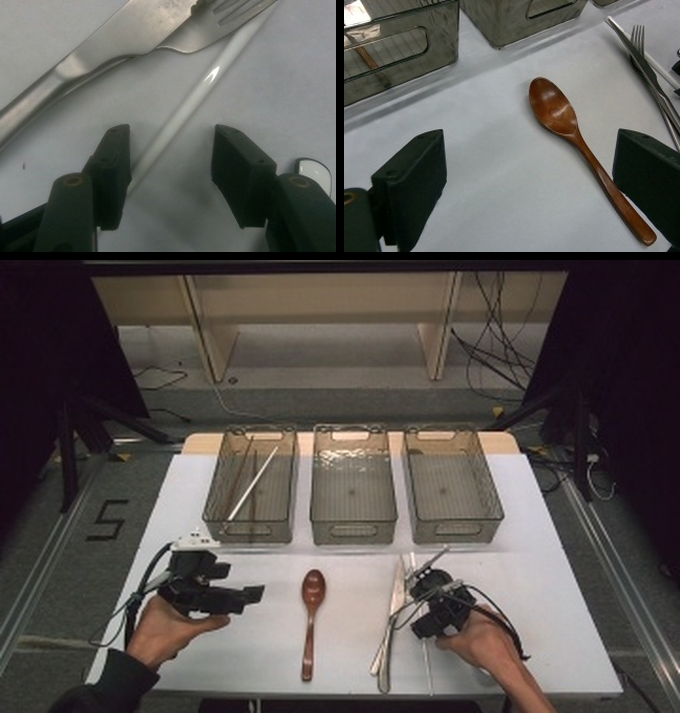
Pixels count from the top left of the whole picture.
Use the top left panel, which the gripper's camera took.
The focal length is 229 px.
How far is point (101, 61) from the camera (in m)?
0.10
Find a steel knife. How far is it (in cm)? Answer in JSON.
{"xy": [102, 52], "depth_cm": 9.4}
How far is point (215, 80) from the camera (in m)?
0.11
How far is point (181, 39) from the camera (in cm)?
10.5
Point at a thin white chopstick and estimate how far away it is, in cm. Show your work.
Position in the image: (191, 98)
Edges: (133, 178), (258, 16)
Size in pixels = sqrt((258 - 133)^2 + (178 - 16)^2) = 205 px
Physical size: about 9.6 cm
Depth = focal length * physical size / size in pixels = 229 * 9.6 / 205 = 10.7 cm
